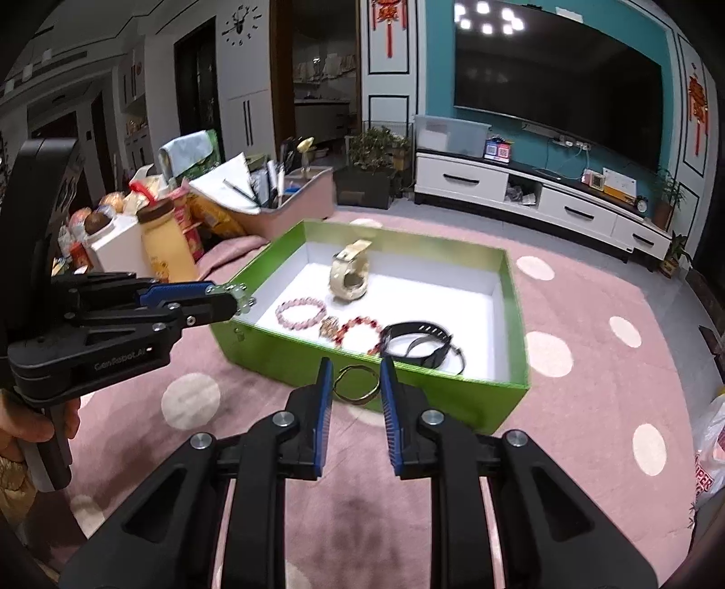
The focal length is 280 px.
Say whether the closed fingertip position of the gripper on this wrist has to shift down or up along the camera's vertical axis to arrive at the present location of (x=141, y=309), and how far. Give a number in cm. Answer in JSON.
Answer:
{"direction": "up", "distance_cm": 2.9}

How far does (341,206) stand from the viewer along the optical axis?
6.043 feet

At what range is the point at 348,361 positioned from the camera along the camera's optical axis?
19.1cm

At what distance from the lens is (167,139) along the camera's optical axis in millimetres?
2569

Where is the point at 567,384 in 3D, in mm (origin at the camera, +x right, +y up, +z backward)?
(226, -98, -227)

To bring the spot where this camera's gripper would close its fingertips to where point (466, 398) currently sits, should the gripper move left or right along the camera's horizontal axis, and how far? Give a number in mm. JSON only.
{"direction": "right", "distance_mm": 75}

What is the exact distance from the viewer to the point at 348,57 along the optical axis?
283.8 cm

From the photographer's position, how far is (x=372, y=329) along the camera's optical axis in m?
0.307

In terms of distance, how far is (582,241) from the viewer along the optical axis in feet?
4.675

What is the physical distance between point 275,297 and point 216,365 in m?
0.119

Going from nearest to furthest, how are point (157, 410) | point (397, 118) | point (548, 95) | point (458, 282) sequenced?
point (157, 410)
point (458, 282)
point (548, 95)
point (397, 118)

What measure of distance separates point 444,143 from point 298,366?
1754mm

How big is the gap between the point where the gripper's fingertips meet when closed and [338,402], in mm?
124

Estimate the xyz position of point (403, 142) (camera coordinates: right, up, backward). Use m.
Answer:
(0.311, 1.056, -1.727)

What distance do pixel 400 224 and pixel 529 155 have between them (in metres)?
1.742

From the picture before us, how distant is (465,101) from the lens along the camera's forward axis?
4.795 feet

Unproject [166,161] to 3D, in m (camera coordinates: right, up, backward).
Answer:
(-0.403, 0.279, -0.435)

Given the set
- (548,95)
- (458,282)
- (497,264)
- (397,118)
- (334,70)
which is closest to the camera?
(497,264)

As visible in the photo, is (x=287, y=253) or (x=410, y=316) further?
(x=287, y=253)

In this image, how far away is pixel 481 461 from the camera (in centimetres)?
6.4

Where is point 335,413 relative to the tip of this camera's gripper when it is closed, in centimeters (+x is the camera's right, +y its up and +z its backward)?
(-2.1, -6.8, -9.8)

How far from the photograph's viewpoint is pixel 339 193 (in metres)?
1.806

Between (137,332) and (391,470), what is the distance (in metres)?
0.194

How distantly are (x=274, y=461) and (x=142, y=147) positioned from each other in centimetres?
428.3

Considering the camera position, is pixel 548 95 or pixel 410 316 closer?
pixel 410 316

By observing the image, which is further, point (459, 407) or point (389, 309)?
point (389, 309)

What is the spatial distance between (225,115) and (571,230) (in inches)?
131.79
